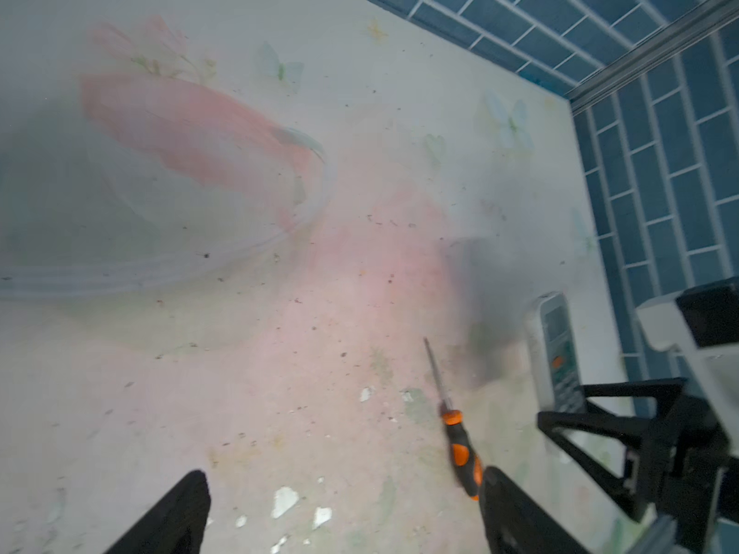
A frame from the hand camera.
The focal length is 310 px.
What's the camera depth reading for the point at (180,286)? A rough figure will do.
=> 21 cm
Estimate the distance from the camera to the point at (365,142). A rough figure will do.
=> 34 cm
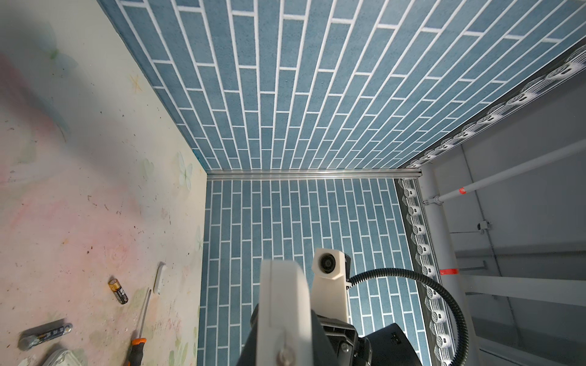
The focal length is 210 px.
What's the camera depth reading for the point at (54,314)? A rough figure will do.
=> 21 cm
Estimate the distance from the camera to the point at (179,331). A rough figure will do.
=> 52 cm
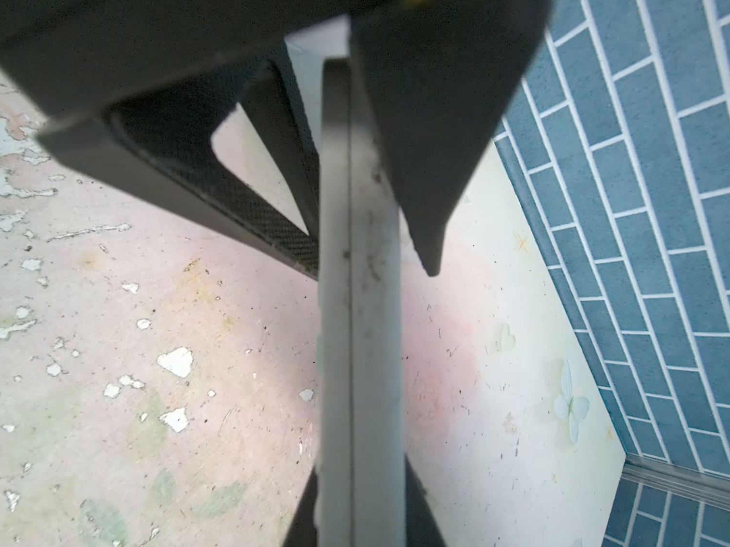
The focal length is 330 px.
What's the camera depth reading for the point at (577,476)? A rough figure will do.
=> 51 cm
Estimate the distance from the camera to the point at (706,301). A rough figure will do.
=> 43 cm
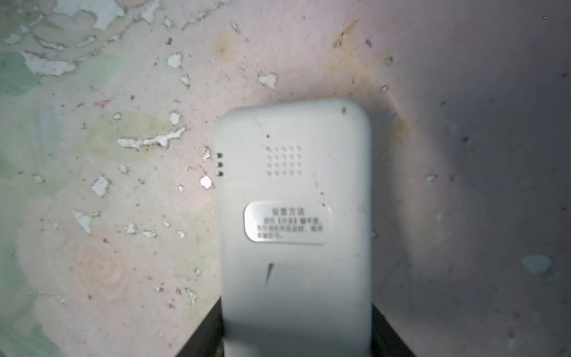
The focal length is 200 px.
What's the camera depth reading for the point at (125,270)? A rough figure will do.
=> 12 cm
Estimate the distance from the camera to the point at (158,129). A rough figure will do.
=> 11 cm
